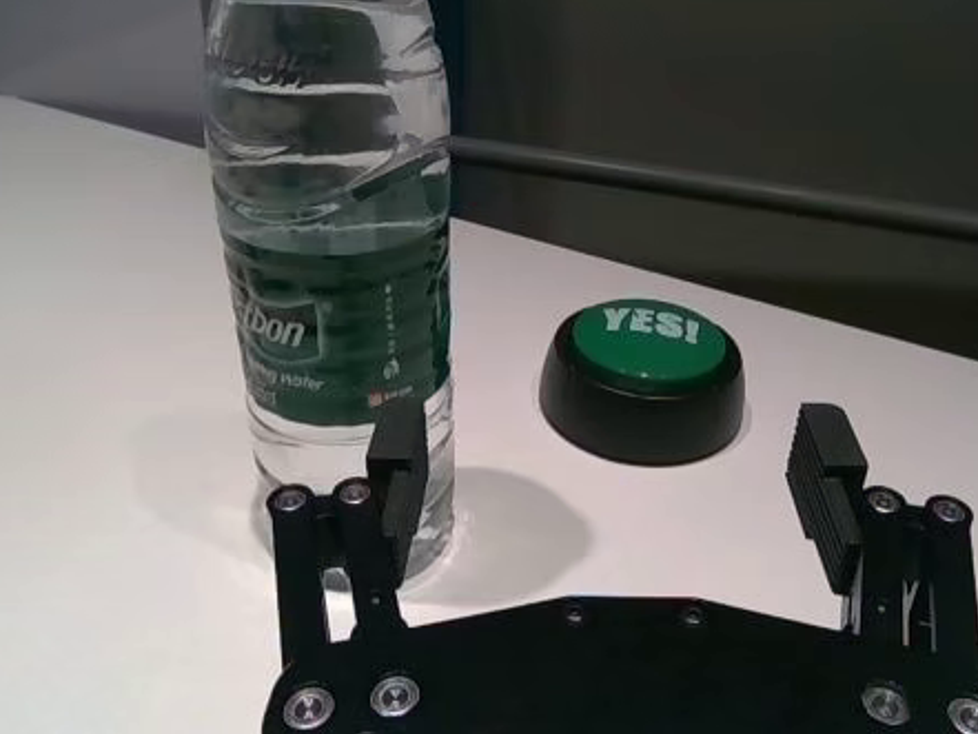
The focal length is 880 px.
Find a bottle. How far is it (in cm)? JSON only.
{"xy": [329, 98], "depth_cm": 18.6}
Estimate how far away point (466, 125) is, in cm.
100.8
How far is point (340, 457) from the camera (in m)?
0.25
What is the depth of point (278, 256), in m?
0.21
